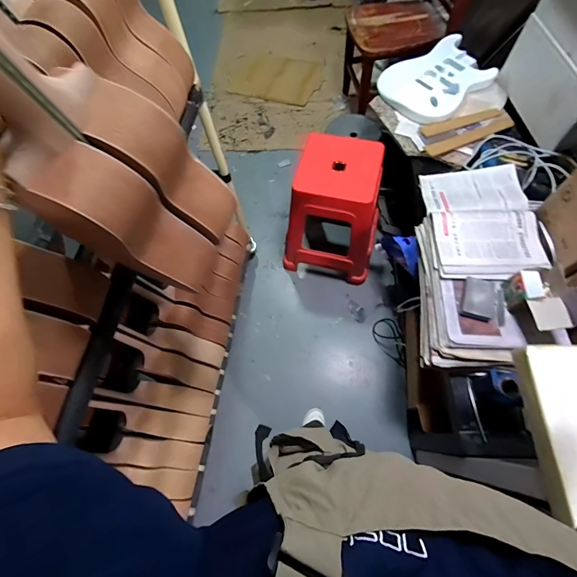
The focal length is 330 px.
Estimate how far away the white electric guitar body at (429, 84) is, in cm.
122.0
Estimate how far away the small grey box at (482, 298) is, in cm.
82.4
